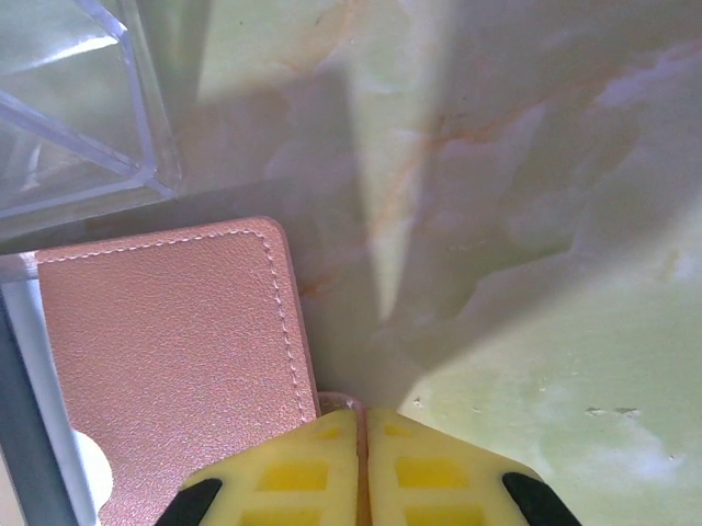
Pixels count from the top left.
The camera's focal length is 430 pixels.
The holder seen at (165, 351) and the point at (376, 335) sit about 4.7 cm from each other.
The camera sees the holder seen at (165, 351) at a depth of 9.3 cm.
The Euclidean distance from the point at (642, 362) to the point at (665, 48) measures 6.1 cm.
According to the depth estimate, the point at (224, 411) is 9.4 cm from the camera.
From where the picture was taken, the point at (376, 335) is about 9.6 cm away.
